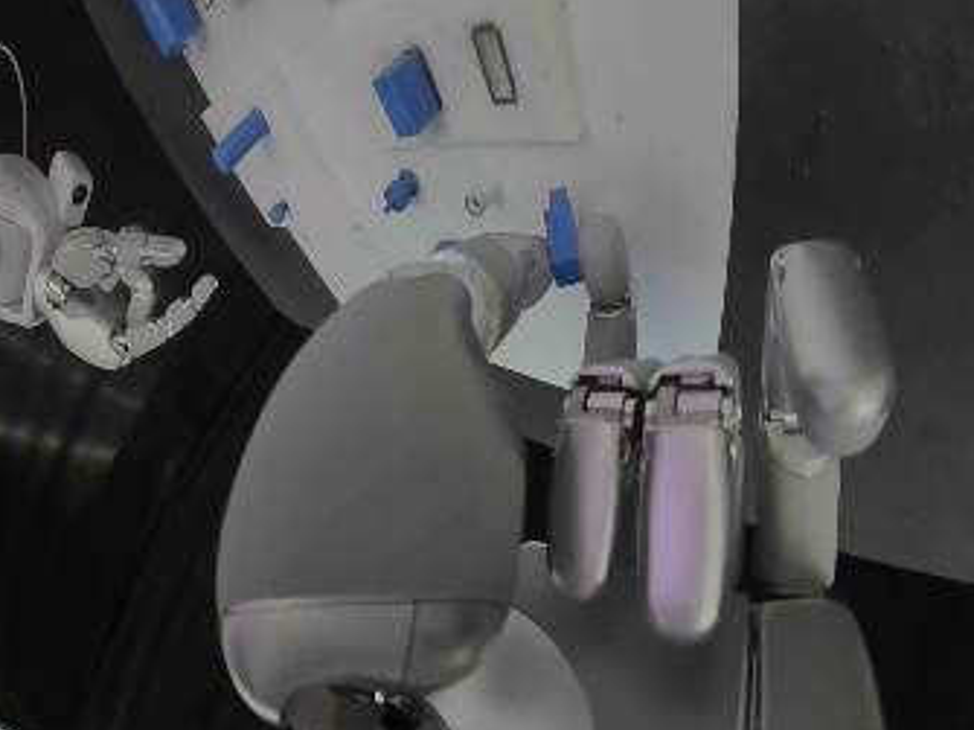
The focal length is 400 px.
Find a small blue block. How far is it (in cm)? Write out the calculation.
Position in the image: (408, 94)
Endpoints: (395, 64), (424, 128)
Size in the image = sqrt((424 - 395)^2 + (128 - 64)^2) = 70 px
Physical size ≈ 2.2 cm
Depth = focal length * physical size / size in the image = 400 * 2.2 / 70 = 12.6 cm
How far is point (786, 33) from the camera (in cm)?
8.7
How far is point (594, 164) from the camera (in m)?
0.144
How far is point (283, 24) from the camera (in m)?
0.151
